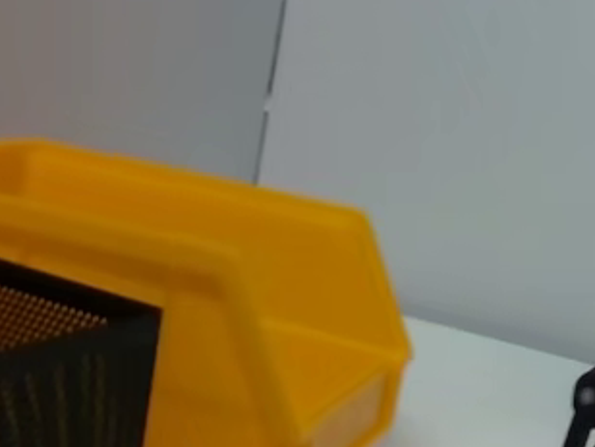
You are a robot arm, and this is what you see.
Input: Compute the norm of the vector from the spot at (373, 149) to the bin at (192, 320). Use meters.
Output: about 0.466 meters
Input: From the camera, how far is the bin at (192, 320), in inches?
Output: about 17.1 inches
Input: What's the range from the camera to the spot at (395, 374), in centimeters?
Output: about 53.1 centimeters
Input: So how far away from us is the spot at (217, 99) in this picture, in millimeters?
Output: about 837 millimeters
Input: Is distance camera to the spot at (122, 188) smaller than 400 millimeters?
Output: no
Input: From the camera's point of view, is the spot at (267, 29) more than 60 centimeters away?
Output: yes
